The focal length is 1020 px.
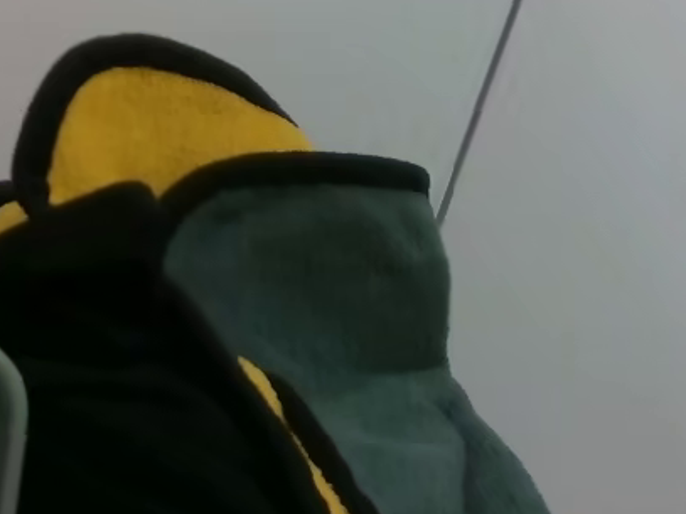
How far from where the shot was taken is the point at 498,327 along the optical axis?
0.55 metres

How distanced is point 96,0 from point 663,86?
30.0 centimetres

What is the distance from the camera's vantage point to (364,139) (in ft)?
1.78

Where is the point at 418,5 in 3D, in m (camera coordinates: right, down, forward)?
(0.040, -0.132, 0.548)

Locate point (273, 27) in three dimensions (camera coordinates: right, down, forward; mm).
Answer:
(-35, -117, 530)

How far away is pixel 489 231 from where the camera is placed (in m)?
0.55

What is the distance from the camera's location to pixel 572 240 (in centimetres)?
56.0

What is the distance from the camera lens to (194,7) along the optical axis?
518 mm

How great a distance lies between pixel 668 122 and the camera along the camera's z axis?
1.859 feet

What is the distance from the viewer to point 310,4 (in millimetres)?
535

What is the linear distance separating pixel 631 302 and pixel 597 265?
0.093 ft

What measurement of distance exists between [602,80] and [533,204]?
0.08m

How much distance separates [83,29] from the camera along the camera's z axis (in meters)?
0.50

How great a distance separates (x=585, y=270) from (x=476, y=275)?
61mm

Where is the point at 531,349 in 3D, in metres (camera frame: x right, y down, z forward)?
(0.102, 0.050, 0.556)

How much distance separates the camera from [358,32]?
1.775 ft

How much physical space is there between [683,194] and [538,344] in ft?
0.38

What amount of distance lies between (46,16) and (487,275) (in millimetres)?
258
